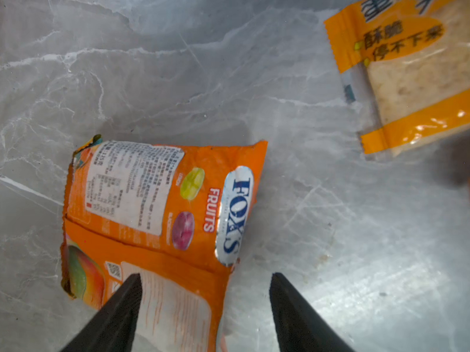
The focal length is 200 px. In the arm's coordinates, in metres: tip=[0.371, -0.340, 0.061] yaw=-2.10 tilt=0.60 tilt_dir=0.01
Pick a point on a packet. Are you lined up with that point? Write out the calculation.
Packet: pixel (414, 50)
Going straight down, the gripper lands at: (204, 286)
Error right in the image ≈ 0.093 m
Error up in the image ≈ 0.102 m
Image right, in the arm's axes = (cos(yaw), sin(yaw)) = (cos(-2.10), sin(-2.10)) = (-0.505, -0.863)
Image up, in the arm's axes = (-sin(yaw), cos(yaw)) = (0.863, -0.505)
Move = error right · image right + error up · image up = 0.093 · (-0.505, -0.863) + 0.102 · (0.863, -0.505) = (0.041, -0.132) m
New position = tip + move = (0.371, -0.340) + (0.041, -0.132) = (0.412, -0.472) m
Distance to move = √(0.041² + (-0.132)²) = 0.138 m
Lined up (within 0.02 m)? 0.138 ≥ 0.02, so no
